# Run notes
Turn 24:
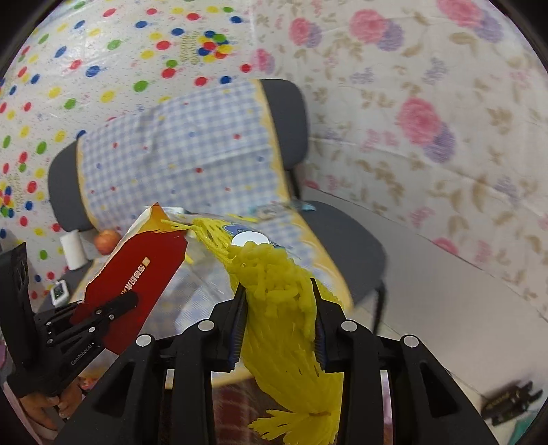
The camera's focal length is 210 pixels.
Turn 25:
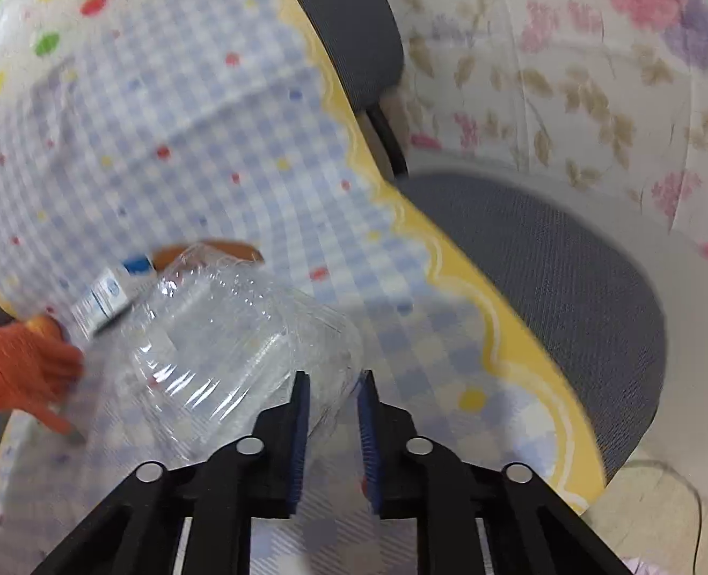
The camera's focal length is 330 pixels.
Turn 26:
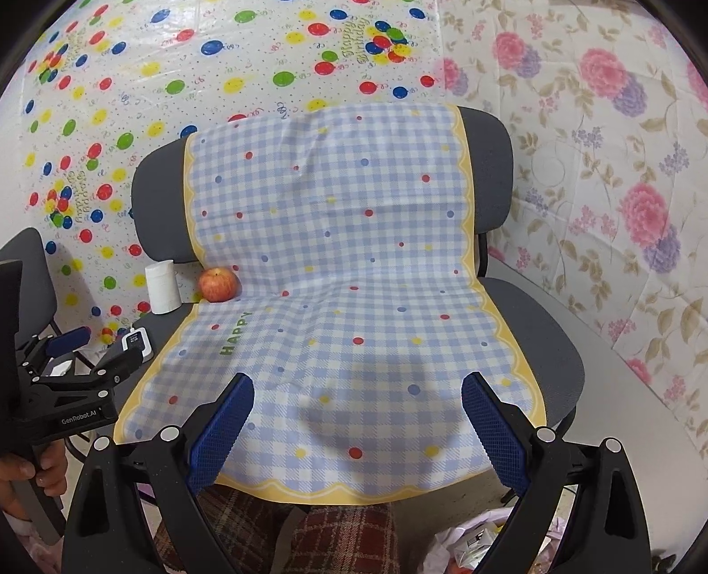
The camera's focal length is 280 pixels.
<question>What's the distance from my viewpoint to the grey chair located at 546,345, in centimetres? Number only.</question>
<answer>33.5</answer>
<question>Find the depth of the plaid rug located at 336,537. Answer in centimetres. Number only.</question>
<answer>23.9</answer>
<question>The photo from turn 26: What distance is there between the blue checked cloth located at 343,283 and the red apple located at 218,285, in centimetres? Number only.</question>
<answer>25.3</answer>
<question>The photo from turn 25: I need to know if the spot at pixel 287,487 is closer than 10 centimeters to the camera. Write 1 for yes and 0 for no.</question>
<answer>1</answer>
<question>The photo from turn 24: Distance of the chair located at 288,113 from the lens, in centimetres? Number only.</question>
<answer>49.5</answer>
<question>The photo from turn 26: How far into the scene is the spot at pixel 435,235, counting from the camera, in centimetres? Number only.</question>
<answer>52.7</answer>
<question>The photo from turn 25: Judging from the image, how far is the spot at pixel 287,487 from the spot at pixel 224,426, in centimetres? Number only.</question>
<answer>12.1</answer>
